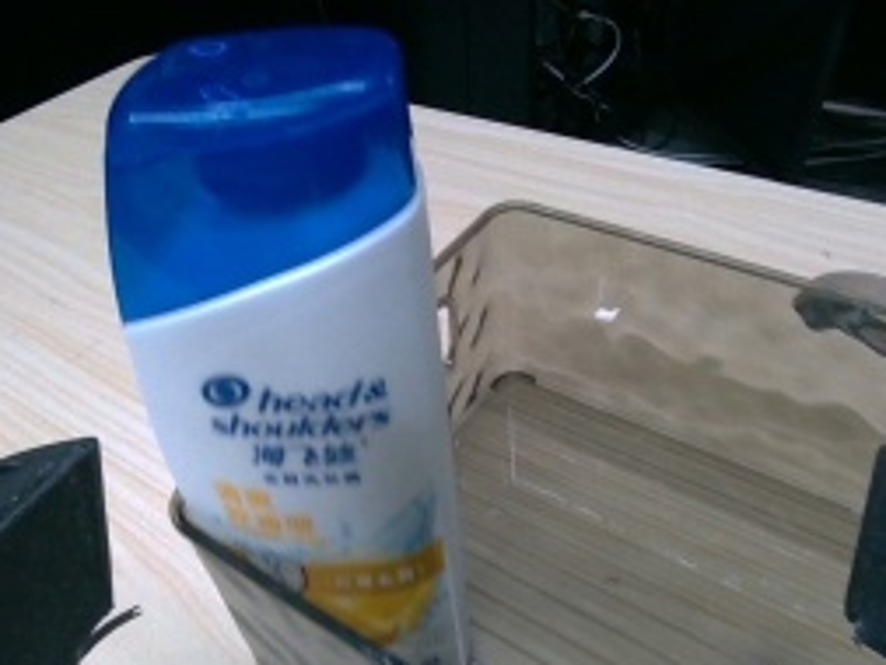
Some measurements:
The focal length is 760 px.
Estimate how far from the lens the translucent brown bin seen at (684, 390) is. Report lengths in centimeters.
It's roughly 26.1 cm from the lens.
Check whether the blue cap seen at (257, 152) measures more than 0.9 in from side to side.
yes
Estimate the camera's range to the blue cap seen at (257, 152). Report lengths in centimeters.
The blue cap seen at (257, 152) sits about 10.3 cm away.
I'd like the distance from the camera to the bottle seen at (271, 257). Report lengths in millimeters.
The depth is 112 mm.
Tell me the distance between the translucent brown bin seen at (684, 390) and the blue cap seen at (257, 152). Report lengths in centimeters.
I get 19.8 cm.
